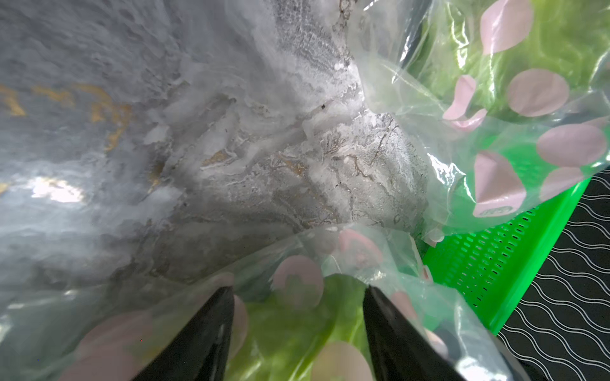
The green basket at (488, 264) — how far ahead of the fingertips along the approach axis?
A. 48 cm
B. 12 cm
C. 24 cm
D. 97 cm
-> B
To grab the green basket at (488, 264), do I steer left or right?
A. right
B. left
-> A
